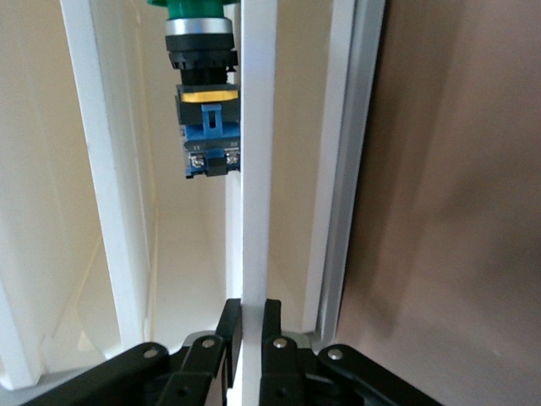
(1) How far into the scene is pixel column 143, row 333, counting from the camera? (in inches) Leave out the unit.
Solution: 8.6
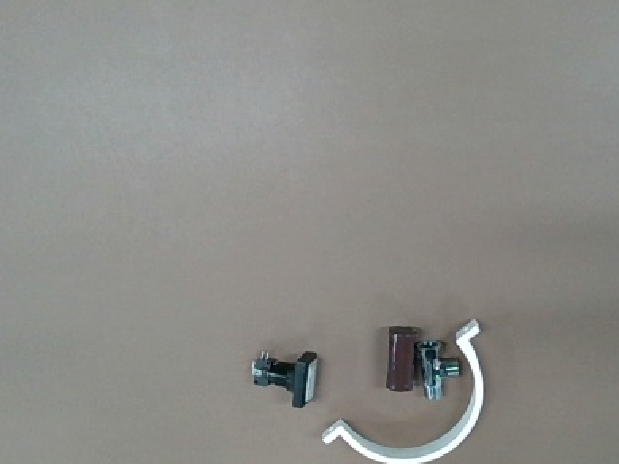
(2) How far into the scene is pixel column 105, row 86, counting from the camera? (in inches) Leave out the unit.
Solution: 24.5
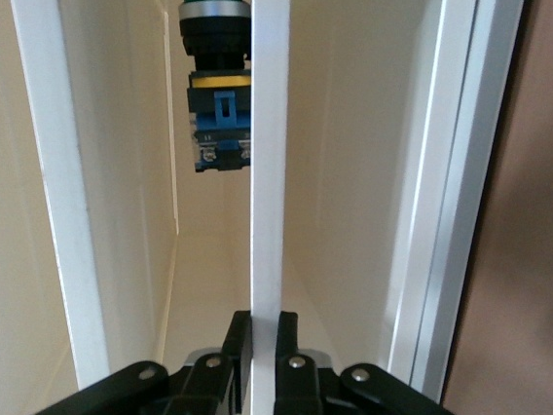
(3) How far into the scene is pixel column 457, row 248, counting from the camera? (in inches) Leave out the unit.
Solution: 6.1
